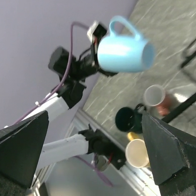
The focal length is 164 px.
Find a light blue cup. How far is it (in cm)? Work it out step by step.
Pixel: (123, 50)
Endpoints: (102, 38), (152, 63)
Apparent size = √((152 - 102)² + (63 - 38)²) = 56 px
Real size ≈ 12.1 cm
Depth = focal length · real size / apparent size = 164 · 12.1 / 56 = 35.4 cm
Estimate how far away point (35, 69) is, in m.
0.682
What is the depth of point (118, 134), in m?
0.670
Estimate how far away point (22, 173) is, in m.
0.101
